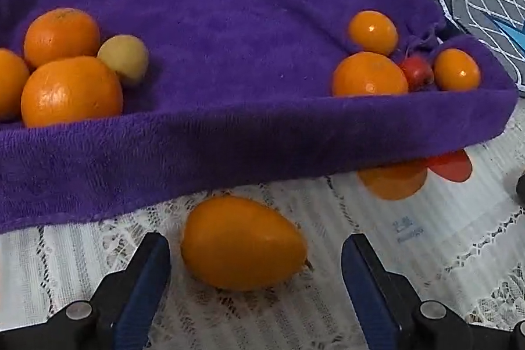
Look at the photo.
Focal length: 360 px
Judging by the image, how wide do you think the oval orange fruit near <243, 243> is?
about 0.04 meters

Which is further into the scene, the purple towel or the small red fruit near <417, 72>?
the purple towel

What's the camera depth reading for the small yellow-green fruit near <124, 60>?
about 0.15 meters

